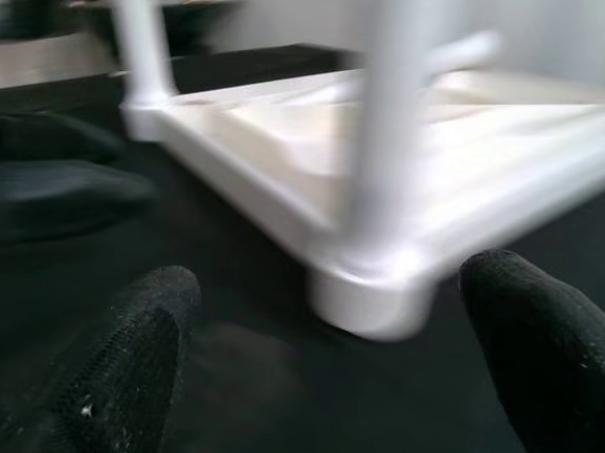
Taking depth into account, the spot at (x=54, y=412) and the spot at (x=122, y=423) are 1.1 cm apart.
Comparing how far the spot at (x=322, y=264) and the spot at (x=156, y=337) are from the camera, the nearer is the spot at (x=156, y=337).
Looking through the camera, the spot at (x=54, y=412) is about 5.7 cm away.
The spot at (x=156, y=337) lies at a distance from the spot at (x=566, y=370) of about 6.8 cm.
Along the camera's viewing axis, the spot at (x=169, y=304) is 8.2 cm out.
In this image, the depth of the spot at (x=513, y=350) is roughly 8.0 cm.
